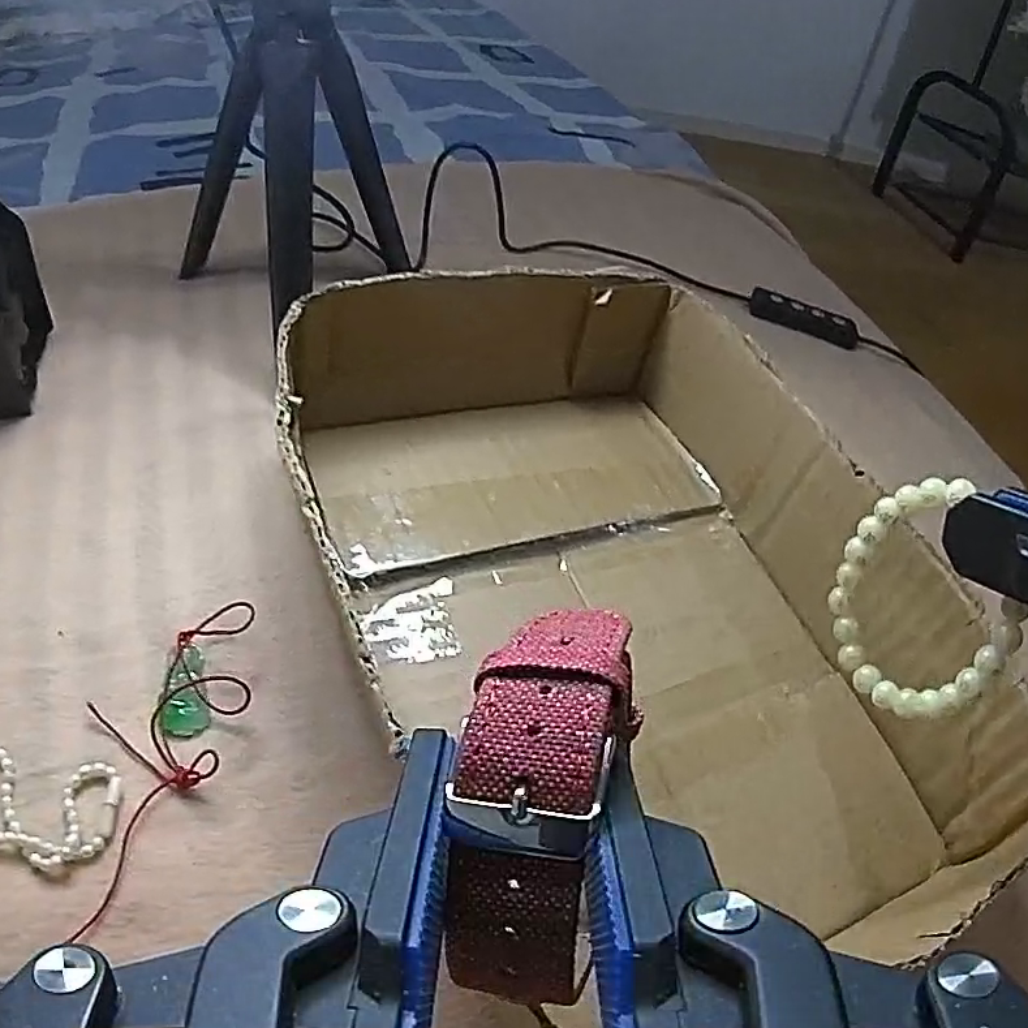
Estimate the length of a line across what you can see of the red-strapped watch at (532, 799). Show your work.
Physical size ≈ 1.9 cm
Endpoints: (453, 781), (599, 815)
Size in pixels = √((599 - 453)² + (815 - 781)²) = 150 px
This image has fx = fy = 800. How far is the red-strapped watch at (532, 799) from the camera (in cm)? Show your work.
Depth = focal length · physical size / size in pixels = 800 · 1.9 / 150 = 10.1 cm
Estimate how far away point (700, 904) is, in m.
0.08
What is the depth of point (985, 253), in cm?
160.8
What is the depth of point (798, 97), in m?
1.69
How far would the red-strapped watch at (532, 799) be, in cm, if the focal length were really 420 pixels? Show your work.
Depth = focal length · physical size / size in pixels = 420 · 1.9 / 150 = 5.3 cm
